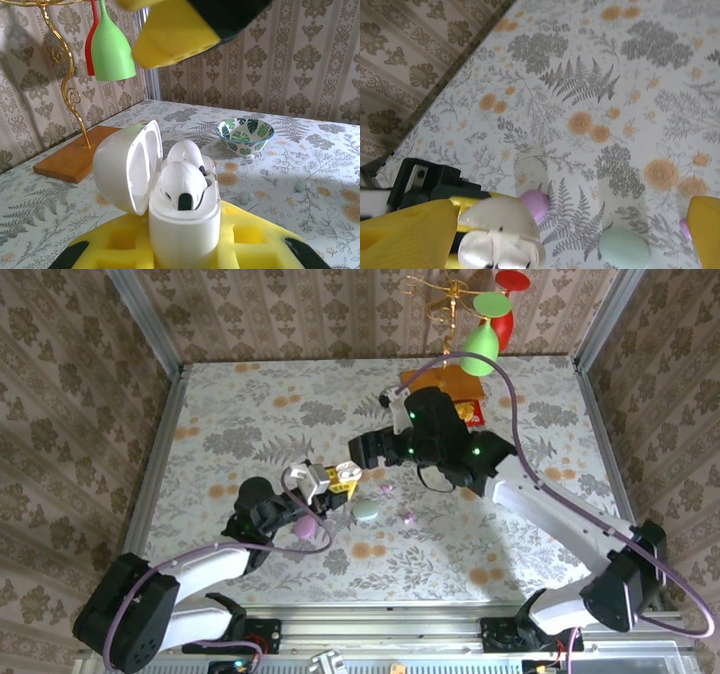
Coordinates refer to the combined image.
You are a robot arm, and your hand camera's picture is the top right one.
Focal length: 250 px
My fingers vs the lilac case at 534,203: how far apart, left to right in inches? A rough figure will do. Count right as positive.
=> -2
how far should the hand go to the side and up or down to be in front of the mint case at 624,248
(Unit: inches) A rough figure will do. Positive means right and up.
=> [+3, -8]
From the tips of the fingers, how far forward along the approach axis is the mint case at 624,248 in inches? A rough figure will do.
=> 5
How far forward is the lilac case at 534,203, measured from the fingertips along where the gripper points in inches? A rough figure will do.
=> 8
